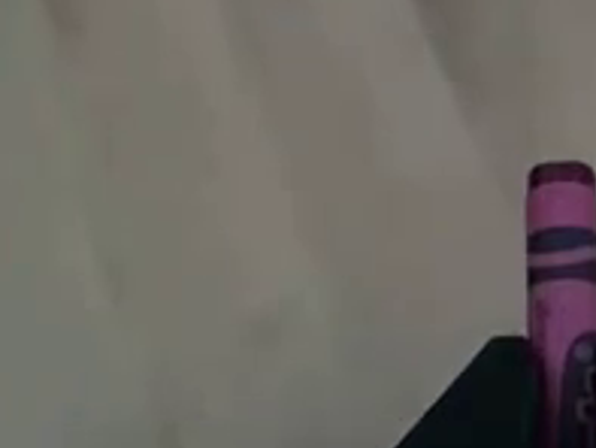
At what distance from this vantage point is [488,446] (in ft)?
0.244

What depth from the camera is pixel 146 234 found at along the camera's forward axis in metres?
0.256

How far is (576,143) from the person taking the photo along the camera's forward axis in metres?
0.220

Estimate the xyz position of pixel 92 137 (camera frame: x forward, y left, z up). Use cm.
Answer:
(26.5, 5.1, 2.2)

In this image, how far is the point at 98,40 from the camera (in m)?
0.269

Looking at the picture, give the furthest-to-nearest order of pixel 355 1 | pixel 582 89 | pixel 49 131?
pixel 49 131 > pixel 355 1 > pixel 582 89

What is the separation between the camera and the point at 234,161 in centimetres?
25.0

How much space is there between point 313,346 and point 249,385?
18 millimetres

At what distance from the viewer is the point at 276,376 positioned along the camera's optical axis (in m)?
0.238

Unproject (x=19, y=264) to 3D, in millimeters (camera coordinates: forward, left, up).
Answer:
(267, 69, -10)

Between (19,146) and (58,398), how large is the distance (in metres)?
0.066

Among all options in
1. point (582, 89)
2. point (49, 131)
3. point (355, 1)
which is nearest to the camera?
point (582, 89)

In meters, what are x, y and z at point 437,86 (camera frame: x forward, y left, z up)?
(0.234, -0.034, 0.033)

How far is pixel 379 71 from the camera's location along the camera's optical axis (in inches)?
9.45

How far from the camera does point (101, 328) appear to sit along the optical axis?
0.256 m

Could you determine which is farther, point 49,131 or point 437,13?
point 49,131

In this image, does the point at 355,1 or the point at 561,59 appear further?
the point at 355,1

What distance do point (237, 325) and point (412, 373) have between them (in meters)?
0.045

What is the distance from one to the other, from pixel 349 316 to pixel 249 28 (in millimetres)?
78

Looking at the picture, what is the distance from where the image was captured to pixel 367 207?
0.236 metres

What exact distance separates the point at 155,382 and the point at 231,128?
65 mm

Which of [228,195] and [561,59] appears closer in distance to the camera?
[561,59]
